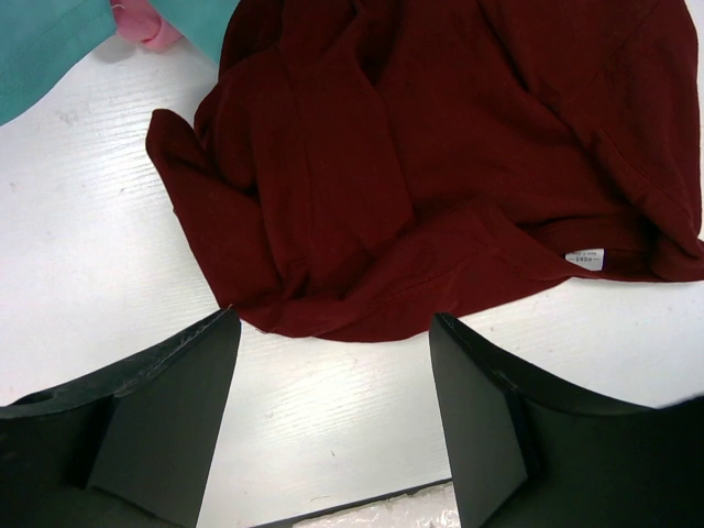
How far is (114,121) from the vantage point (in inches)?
11.82

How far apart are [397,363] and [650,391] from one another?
20.2cm

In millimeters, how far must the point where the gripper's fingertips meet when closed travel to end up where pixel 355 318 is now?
124

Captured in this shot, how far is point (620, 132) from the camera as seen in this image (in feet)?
0.885

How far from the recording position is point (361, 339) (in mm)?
294

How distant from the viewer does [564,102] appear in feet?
0.890

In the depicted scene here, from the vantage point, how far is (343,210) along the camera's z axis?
0.837ft

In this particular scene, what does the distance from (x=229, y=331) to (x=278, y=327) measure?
139 mm

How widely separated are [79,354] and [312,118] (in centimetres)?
24.2

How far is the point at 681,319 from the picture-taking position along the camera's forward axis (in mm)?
329

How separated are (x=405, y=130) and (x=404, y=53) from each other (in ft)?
0.142

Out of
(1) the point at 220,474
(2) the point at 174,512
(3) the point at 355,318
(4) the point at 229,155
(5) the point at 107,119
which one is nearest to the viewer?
(2) the point at 174,512

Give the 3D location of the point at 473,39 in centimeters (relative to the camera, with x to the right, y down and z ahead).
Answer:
(7.7, -14.2, 26.2)

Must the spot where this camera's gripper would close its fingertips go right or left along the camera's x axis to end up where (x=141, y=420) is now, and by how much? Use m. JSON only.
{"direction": "left", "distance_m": 0.035}

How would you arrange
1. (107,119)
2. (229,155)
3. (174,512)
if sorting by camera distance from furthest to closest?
(107,119), (229,155), (174,512)

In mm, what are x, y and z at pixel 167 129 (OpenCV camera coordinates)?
(-101, -79, 239)

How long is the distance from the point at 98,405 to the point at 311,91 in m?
0.199

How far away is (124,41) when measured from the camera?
11.62 inches

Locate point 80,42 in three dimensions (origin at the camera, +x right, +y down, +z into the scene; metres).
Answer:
(-0.111, -0.095, 0.177)

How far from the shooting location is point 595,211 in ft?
0.990

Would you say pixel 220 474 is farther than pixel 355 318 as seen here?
Yes

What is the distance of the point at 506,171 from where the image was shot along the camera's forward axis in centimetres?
28.8

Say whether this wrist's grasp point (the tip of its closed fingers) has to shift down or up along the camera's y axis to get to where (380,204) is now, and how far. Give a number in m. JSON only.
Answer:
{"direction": "up", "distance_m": 0.057}

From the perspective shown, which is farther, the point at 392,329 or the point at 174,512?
the point at 392,329

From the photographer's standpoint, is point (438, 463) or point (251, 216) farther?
point (438, 463)

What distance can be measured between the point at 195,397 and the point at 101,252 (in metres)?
0.245

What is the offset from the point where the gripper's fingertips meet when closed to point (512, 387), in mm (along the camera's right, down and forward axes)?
(37, 5, -68)
